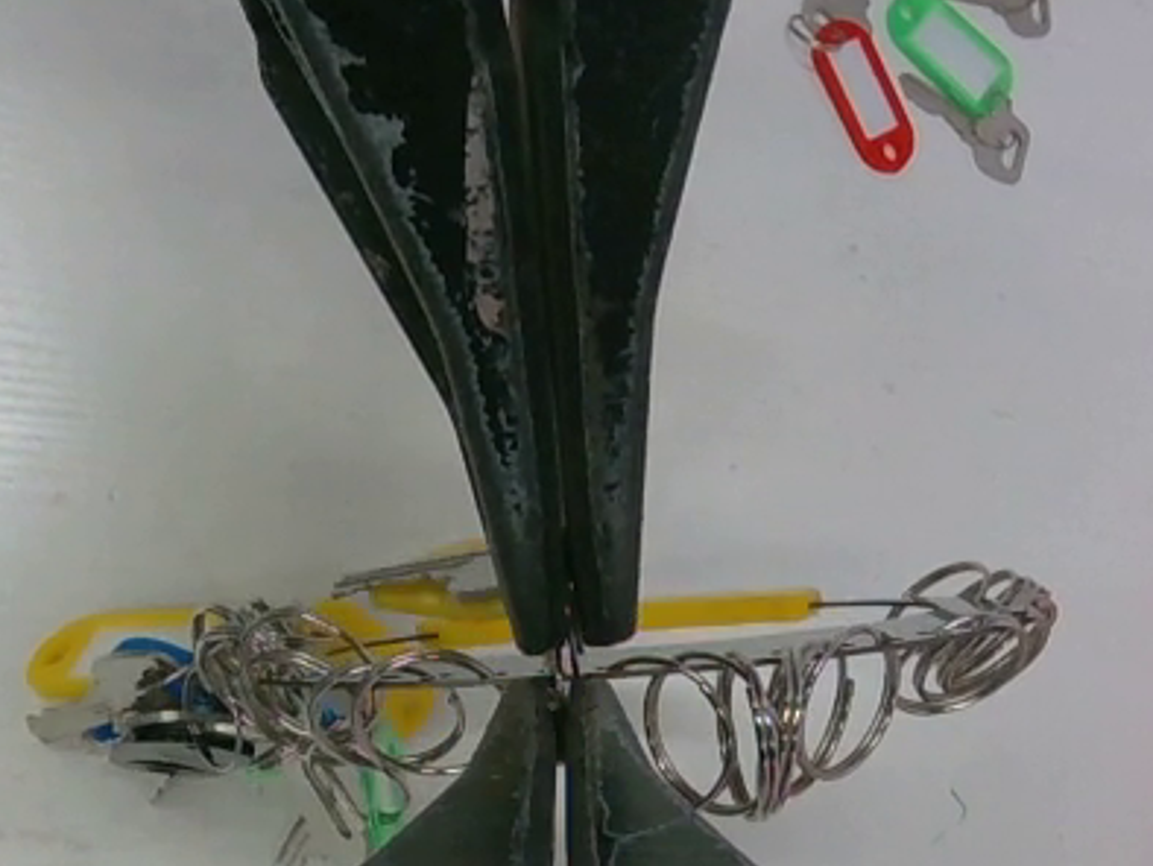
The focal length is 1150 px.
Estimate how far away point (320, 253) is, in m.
0.274
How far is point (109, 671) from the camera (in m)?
0.236
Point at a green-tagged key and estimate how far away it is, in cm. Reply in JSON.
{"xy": [934, 33], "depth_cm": 36.5}
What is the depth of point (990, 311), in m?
0.361
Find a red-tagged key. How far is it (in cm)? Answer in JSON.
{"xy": [850, 62], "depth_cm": 35.0}
